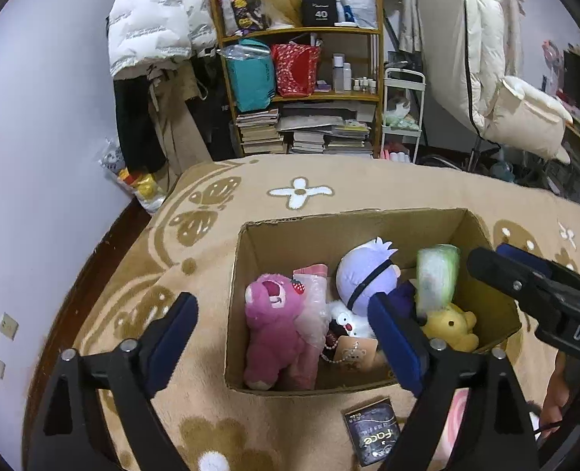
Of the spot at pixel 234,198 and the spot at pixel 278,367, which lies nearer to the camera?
Between the spot at pixel 234,198 and the spot at pixel 278,367, the one that comes first in depth is the spot at pixel 278,367.

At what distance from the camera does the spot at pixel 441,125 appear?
From where the picture was taken, the spot at pixel 441,125 is about 1.105m away.

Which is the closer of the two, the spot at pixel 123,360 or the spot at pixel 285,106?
Measured from the camera, the closer of the spot at pixel 123,360 and the spot at pixel 285,106 is the spot at pixel 123,360.

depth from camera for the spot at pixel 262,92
In this image, the depth of the spot at pixel 262,92 is roughly 0.874m.

